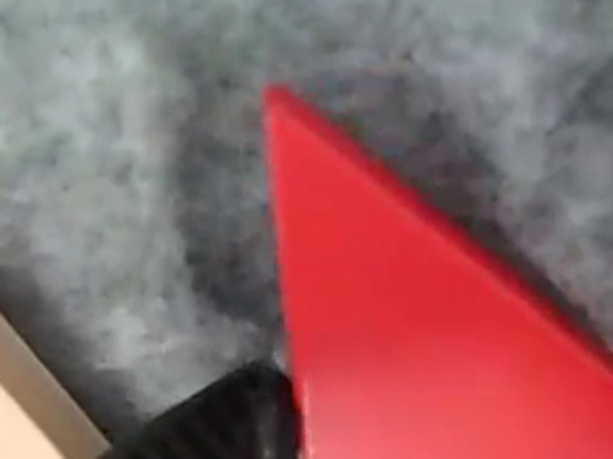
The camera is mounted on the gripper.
[request] How far does the camera sit from point (7, 200)? In m, please. Tell me briefly.
[reply] The range from the camera to point (7, 200) is 0.112 meters.
[request] How far does the camera sit from point (312, 92)? In m, please. Tell me briefly.
[reply] The range from the camera to point (312, 92) is 0.102 meters.
[request] How far does the camera sit from point (40, 9)? In m, please. Tell me briefly.
[reply] The range from the camera to point (40, 9) is 0.102 meters.
[request] How far does the camera sit from point (134, 52)? In m, please. Tell me briefly.
[reply] The range from the camera to point (134, 52) is 0.103 meters.
[request] How far does the camera sit from point (522, 239)? In m, please. Tell me briefly.
[reply] The range from the camera to point (522, 239) is 0.106 meters.
